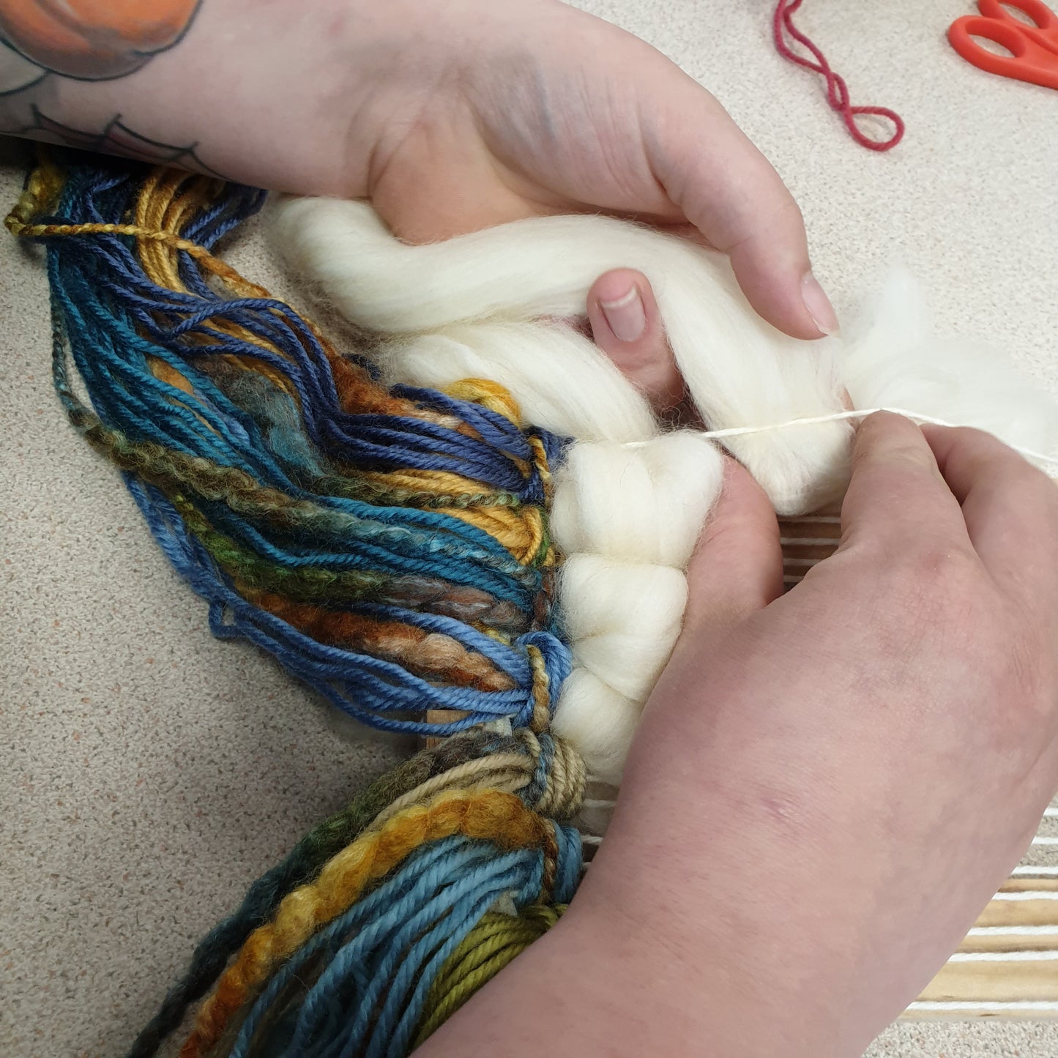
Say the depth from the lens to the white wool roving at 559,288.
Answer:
0.292 m
